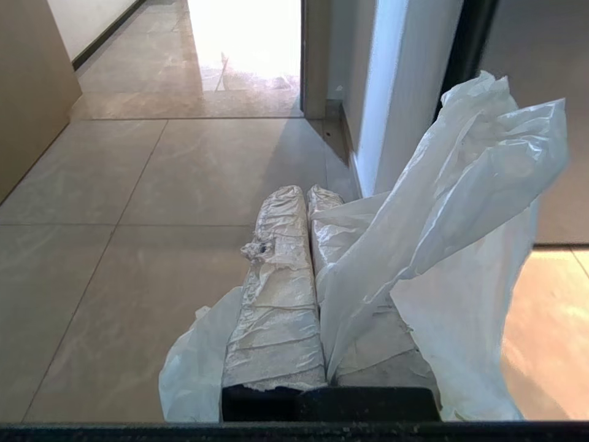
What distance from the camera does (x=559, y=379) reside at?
2.620 feet

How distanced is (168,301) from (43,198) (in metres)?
0.617

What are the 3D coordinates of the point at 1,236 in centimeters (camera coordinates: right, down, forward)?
(-83.3, 4.3, 106.9)

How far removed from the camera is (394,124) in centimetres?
85.9

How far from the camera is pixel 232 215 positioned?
1138 mm

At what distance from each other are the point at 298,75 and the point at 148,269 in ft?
4.035

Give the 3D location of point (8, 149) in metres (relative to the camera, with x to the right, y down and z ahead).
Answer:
(-0.909, -0.226, 1.196)

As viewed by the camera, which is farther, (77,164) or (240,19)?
(240,19)

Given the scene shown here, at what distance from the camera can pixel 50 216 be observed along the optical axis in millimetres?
1131

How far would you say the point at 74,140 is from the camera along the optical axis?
1441 mm

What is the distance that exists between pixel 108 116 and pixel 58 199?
52.5cm

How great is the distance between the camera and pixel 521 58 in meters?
0.721

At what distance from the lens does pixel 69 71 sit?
1601 millimetres

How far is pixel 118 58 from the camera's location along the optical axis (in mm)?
2046

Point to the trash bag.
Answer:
[446, 245]

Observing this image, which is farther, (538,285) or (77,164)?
(77,164)

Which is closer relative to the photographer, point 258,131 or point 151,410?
point 151,410

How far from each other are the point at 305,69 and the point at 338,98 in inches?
6.61
